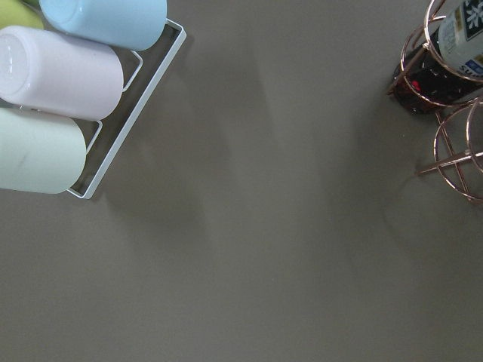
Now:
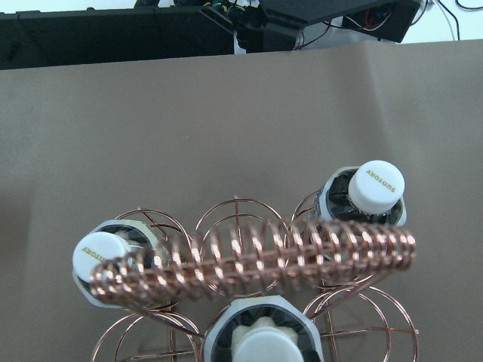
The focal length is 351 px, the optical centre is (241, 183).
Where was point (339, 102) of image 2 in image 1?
out of view
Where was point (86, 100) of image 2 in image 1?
out of view
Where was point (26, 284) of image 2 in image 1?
[278, 126]
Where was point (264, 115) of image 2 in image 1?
out of view
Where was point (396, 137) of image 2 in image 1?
out of view
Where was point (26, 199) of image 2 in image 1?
[246, 45]
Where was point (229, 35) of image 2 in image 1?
out of view
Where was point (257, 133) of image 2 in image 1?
out of view
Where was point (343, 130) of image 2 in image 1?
out of view
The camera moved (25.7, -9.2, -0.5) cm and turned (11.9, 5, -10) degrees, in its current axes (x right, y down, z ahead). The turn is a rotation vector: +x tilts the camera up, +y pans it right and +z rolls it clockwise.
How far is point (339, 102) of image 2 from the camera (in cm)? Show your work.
Same point in image 1: out of view, so can't triangulate
Depth by eye ≈ 48.0 cm
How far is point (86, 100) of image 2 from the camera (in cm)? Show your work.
Same point in image 1: out of view, so can't triangulate
Depth by eye ≈ 48.4 cm
